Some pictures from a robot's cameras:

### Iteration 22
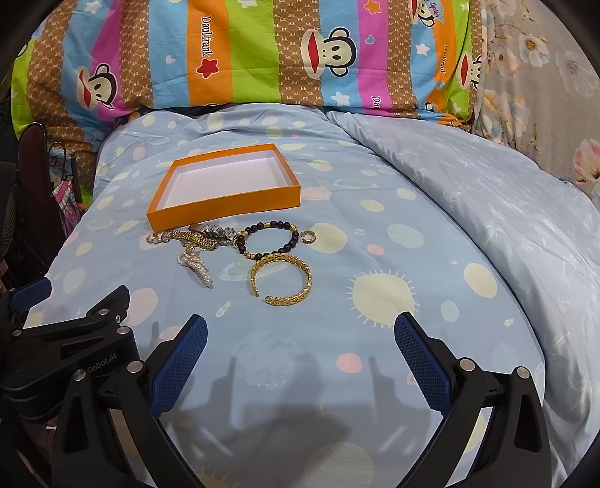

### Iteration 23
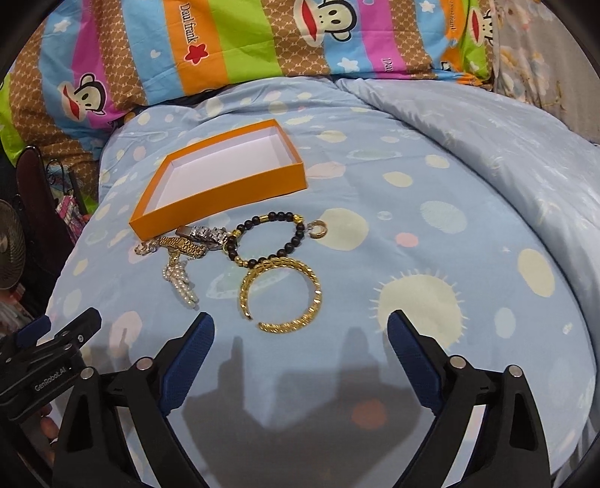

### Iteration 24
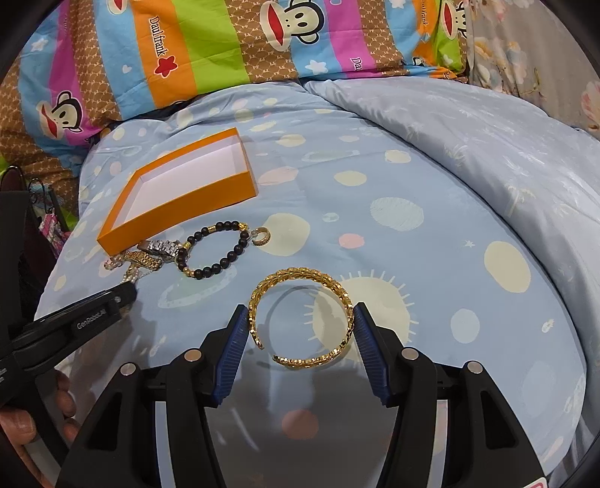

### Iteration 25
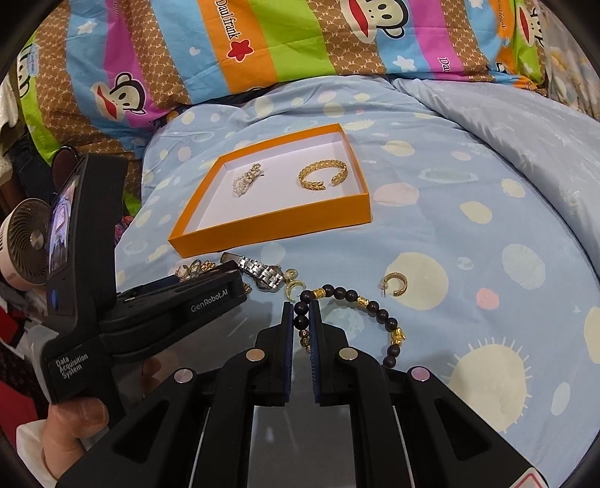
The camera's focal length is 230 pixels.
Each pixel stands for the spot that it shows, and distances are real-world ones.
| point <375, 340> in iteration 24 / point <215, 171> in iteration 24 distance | 12.2in. |
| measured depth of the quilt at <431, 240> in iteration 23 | 6.9in. |
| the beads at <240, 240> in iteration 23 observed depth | 8.1in. |
